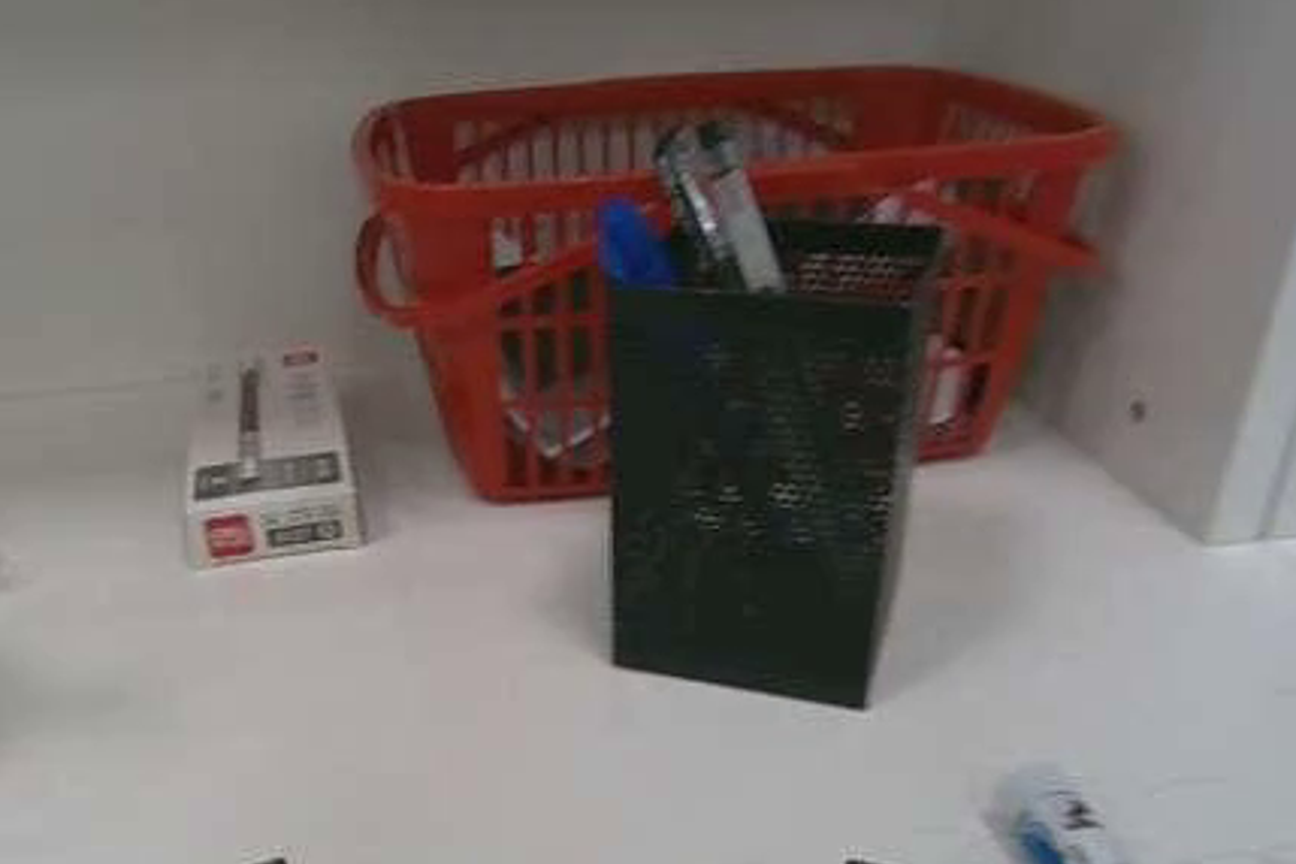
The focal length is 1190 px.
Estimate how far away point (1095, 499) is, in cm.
40.5
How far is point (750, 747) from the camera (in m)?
0.303
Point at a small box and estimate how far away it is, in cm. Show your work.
Pixel: (267, 481)
Edges: (187, 467), (346, 444)
Size in pixels = sqrt((346 - 187)^2 + (467 - 444)^2) = 161 px
Real size ≈ 5.6 cm
Depth = focal length * real size / size in pixels = 1190 * 5.6 / 161 = 41.4 cm
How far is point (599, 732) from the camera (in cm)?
31.1
